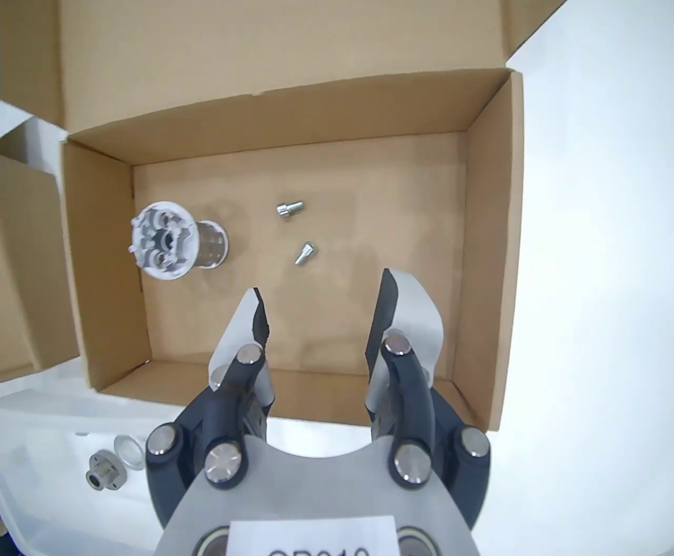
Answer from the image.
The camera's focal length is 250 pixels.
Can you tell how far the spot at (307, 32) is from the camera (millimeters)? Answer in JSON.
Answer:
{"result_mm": 146}
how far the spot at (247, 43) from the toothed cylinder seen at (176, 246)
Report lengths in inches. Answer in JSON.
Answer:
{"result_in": 5.8}
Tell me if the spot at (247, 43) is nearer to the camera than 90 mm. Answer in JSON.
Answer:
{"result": false}
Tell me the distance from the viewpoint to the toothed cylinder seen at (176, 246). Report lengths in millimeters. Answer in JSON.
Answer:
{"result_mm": 186}
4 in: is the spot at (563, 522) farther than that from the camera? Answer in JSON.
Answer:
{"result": true}
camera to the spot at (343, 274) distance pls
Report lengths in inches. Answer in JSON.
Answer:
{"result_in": 9.0}
